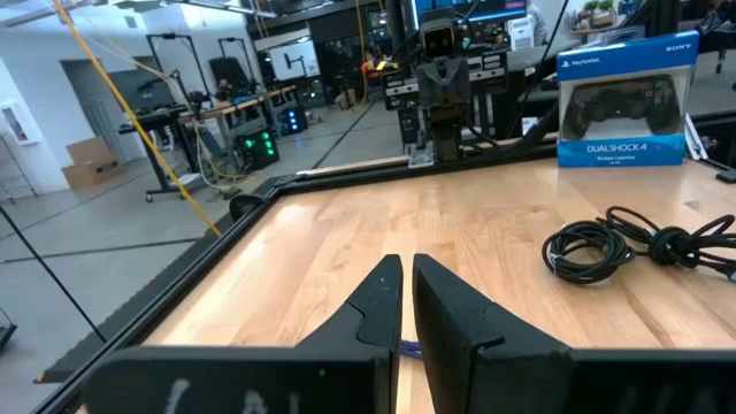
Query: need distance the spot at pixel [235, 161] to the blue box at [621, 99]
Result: about 4806mm
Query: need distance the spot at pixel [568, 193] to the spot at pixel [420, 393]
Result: about 398mm
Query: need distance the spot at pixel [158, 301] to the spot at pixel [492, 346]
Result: about 502mm
